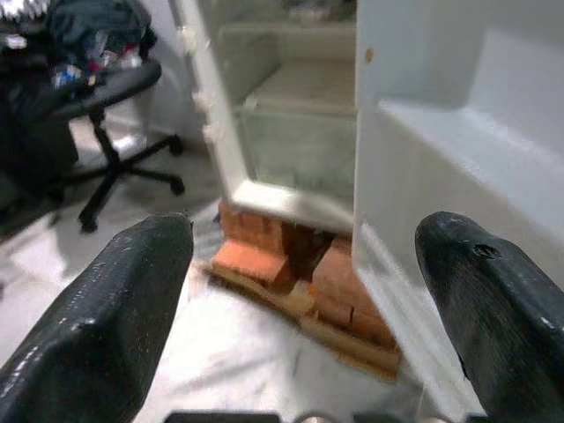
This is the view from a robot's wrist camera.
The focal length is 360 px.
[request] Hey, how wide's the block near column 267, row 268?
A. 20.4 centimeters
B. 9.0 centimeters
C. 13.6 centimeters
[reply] B
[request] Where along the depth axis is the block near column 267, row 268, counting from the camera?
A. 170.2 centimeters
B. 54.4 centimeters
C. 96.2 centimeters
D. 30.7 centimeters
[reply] C
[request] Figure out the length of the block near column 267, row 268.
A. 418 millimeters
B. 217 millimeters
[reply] B
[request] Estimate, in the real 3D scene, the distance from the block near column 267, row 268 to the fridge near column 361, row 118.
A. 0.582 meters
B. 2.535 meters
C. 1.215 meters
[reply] A
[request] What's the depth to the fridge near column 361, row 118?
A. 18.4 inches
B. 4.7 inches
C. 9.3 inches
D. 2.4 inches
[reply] A
